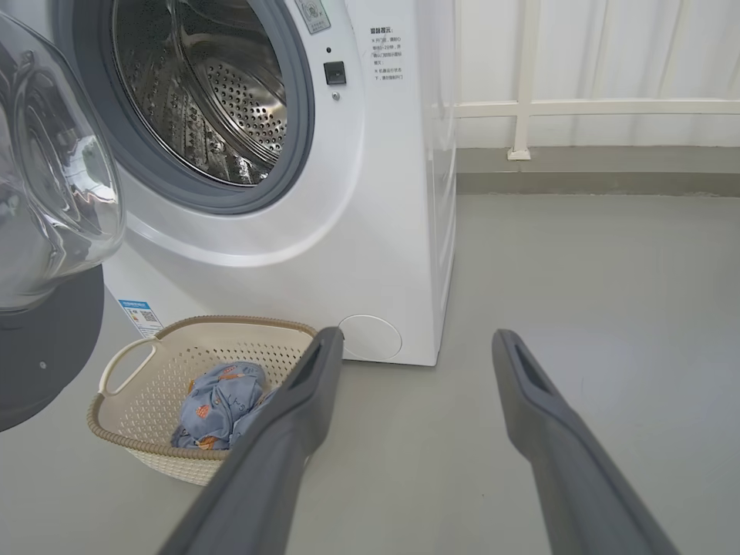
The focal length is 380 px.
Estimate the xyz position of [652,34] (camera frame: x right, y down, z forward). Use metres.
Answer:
(0.732, -0.635, 0.908)

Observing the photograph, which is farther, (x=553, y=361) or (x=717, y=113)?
(x=717, y=113)

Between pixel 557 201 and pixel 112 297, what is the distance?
119.4 centimetres

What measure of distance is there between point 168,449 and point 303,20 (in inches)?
18.66

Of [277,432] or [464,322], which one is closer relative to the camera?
[277,432]

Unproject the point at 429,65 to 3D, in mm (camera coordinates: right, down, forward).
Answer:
(64, -228, 407)

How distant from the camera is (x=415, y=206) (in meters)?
0.452

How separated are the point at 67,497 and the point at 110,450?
0.076m

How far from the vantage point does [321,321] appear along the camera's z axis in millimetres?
611

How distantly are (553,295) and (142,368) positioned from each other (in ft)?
2.364

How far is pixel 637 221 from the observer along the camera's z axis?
0.916m

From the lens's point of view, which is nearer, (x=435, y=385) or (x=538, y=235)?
(x=435, y=385)

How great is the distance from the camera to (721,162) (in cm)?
96.6

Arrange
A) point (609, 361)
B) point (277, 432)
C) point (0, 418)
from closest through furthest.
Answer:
point (277, 432), point (0, 418), point (609, 361)

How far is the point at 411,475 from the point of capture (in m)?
0.494

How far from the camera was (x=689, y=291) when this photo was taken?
26.97 inches

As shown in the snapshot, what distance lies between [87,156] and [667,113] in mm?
1291

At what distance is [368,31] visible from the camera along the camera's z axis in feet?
1.177

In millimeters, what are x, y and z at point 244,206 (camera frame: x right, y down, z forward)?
(-170, -96, 538)

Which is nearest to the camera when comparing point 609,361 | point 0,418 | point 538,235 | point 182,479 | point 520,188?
point 0,418

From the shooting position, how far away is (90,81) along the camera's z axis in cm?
48.7

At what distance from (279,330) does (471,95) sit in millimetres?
896

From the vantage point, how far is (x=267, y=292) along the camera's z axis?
60.5cm
